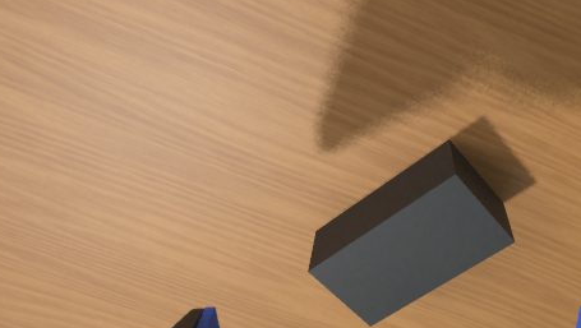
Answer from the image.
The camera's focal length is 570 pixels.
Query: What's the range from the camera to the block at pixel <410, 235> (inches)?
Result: 6.0 inches
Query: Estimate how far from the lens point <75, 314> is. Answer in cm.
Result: 21.3 centimetres
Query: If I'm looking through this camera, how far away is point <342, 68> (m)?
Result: 0.152 metres
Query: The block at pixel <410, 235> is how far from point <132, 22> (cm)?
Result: 9.1 centimetres
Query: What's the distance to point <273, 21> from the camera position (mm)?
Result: 148 millimetres
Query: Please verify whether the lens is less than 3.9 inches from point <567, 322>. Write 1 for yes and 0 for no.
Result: 0
